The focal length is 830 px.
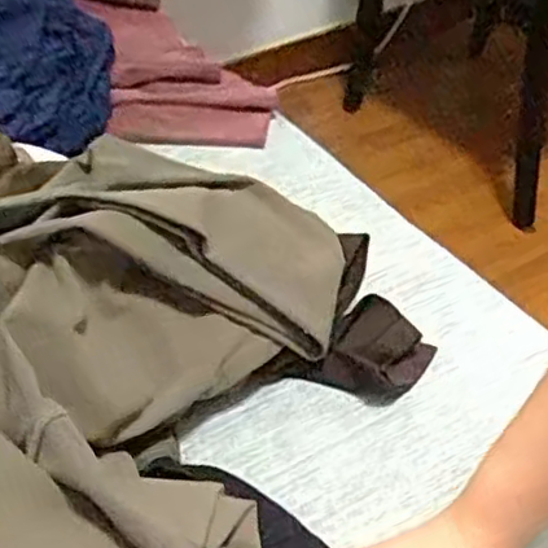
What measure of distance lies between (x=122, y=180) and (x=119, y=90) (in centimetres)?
32.7

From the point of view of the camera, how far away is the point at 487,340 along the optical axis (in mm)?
619

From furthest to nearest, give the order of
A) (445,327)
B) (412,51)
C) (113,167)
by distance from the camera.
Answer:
(412,51) → (445,327) → (113,167)

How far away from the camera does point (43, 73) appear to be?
0.836m

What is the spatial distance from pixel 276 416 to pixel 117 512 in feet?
0.504

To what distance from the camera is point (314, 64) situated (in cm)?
188.7

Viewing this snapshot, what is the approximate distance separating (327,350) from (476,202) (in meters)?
0.991

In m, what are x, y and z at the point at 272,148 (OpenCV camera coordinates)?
(0.000, -0.119, 0.831)

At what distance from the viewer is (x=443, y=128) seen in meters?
1.650

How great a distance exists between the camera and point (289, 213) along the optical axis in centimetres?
63.0

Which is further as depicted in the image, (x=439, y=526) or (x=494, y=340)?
(x=494, y=340)

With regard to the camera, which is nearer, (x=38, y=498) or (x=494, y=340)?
(x=38, y=498)

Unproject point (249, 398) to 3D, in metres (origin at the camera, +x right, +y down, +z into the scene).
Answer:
(-0.017, 0.088, 0.582)

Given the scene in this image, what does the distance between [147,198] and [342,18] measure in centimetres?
146.7

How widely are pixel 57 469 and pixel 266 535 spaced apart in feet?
0.406

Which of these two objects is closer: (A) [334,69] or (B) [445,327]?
(B) [445,327]

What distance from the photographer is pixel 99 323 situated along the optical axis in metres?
0.506

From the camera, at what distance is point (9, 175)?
1.863 feet

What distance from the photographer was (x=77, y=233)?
49.2 centimetres

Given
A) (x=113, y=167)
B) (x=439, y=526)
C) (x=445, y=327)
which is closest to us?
(x=439, y=526)

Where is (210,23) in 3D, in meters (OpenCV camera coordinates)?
(-0.116, -0.460, 1.646)

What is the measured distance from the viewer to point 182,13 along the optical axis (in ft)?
5.138

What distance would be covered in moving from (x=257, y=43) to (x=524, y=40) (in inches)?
20.95
